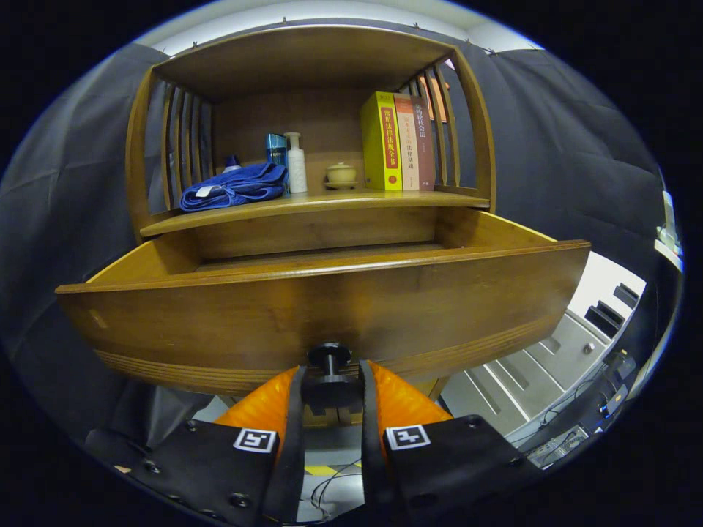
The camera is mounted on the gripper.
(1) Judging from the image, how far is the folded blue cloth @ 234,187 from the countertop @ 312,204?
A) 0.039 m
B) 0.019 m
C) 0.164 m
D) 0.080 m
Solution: C)
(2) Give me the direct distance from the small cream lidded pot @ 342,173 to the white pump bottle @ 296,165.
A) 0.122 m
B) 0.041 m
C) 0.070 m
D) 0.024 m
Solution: A)
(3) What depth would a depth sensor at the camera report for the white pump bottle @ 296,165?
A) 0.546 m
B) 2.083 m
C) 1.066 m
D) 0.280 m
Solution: A)
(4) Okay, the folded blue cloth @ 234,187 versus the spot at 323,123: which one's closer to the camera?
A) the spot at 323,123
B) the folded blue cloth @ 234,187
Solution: B)
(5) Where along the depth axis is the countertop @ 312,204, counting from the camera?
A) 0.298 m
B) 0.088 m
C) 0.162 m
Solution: A)
